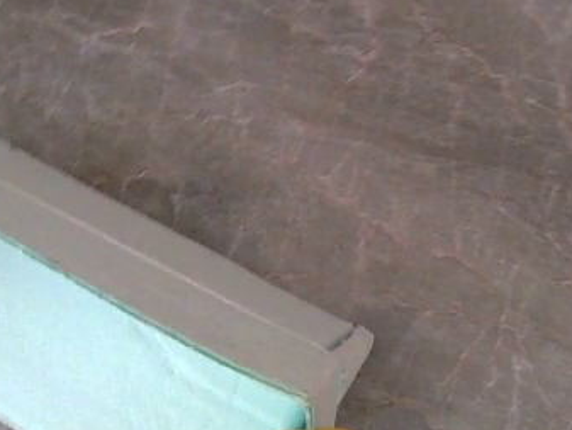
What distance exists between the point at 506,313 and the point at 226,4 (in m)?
0.153

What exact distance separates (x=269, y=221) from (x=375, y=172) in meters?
0.042

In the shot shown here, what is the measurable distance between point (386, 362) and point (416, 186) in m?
0.062

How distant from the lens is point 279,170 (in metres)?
0.240

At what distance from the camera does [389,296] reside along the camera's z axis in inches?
8.93

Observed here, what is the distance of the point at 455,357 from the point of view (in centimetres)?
22.0

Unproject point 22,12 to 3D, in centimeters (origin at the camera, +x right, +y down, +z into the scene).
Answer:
(-10.4, -8.0, 26.6)

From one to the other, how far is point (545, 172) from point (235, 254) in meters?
0.112

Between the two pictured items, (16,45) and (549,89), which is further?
(16,45)

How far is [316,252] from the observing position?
0.233m

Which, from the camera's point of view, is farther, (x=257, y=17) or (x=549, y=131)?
(x=257, y=17)

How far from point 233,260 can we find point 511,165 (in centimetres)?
10.3

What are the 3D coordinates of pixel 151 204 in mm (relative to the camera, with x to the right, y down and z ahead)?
(-49, -4, 244)

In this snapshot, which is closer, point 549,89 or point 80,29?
point 549,89

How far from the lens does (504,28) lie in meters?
0.238

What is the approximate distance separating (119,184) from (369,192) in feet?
0.300

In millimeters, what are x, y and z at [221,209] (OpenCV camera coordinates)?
(-23, -2, 240)

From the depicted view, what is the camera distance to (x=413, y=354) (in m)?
0.222

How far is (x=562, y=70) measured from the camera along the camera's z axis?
0.763 ft

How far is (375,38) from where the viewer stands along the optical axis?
0.244 meters

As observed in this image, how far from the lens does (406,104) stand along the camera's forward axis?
0.238m
